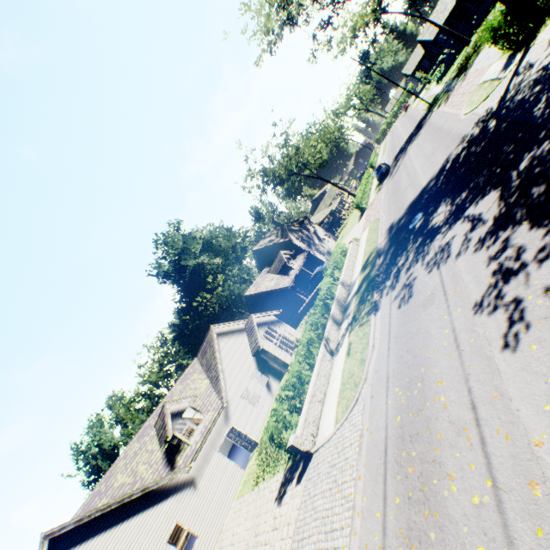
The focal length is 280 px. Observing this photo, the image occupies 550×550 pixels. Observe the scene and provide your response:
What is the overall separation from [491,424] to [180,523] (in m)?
17.5

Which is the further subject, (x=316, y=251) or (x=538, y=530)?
(x=316, y=251)

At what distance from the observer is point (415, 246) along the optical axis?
1327 centimetres

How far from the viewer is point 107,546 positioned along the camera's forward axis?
13539 millimetres

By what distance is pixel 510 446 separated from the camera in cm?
450

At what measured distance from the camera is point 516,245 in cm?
701

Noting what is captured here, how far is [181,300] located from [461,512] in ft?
250

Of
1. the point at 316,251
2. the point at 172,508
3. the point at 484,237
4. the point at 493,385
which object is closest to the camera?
the point at 493,385

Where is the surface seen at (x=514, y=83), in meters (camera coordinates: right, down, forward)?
(11.62, -9.28, 13.35)

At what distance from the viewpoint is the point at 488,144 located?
12.1m

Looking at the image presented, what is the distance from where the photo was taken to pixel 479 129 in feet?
47.2

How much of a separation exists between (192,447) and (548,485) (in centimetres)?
1892

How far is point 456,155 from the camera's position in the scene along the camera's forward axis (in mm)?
15242

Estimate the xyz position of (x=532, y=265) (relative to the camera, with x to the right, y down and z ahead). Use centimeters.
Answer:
(579, -20, 618)

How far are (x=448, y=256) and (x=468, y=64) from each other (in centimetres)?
2996

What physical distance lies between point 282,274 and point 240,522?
27.6 metres

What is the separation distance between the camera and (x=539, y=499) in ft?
12.4

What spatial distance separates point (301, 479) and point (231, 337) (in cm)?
1585

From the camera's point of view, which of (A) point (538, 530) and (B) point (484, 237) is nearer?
(A) point (538, 530)

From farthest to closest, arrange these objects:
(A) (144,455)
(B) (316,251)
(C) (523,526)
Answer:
1. (B) (316,251)
2. (A) (144,455)
3. (C) (523,526)

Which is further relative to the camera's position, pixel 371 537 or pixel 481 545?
pixel 371 537

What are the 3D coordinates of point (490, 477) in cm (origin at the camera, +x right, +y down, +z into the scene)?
(352, 331, 450)

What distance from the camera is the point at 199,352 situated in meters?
27.1
